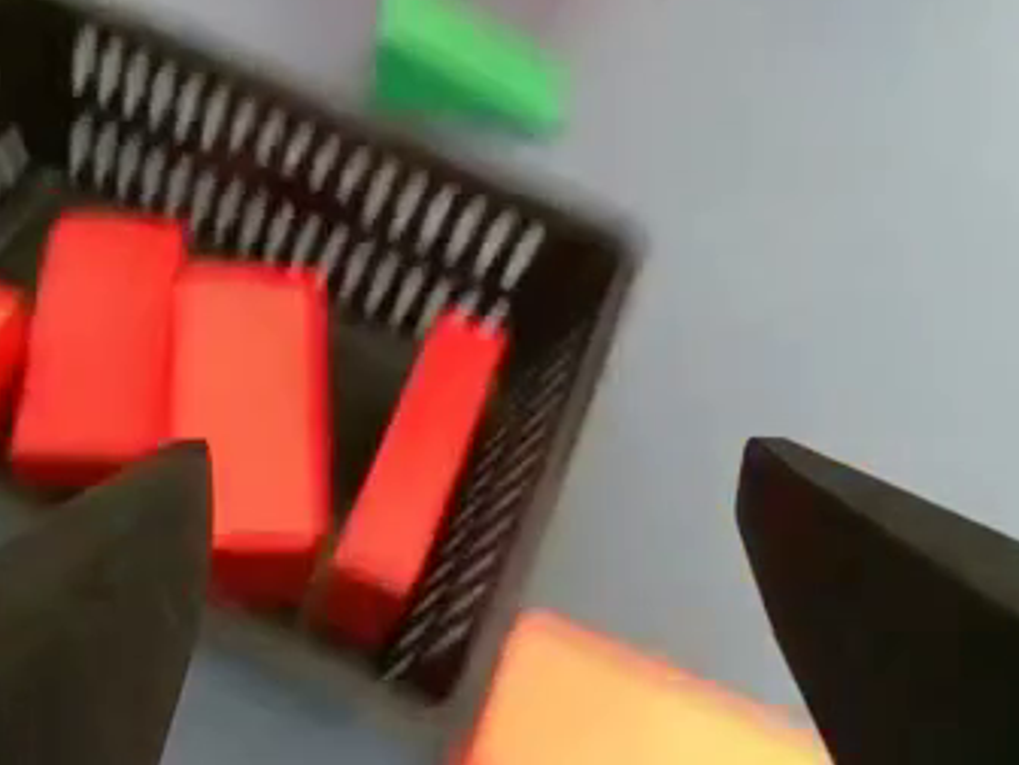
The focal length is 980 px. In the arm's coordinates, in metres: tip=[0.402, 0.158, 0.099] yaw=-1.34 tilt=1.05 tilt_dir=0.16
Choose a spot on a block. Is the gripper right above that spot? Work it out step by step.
Block: pixel (371, 575)
Spot straight below the gripper: (367, 732)
Offset right in the picture ≈ -0.004 m
Offset up in the picture ≈ 0.017 m
Picture right, in the arm's axes = (cos(yaw), sin(yaw)) = (cos(-1.34), sin(-1.34)) = (0.229, -0.973)
Picture up, in the arm's axes = (-sin(yaw), cos(yaw)) = (0.973, 0.229)
Move = offset right · picture right + offset up · picture up = -0.004 · (0.229, -0.973) + 0.017 · (0.973, 0.229) = (0.016, 0.008) m
Goal = tip + move = (0.402, 0.158) + (0.016, 0.008) = (0.418, 0.166) m
Distance to move = √(0.016² + 0.008²) = 0.018 m
Lined up (within 0.02 m)? 0.018 < 0.02, so yes
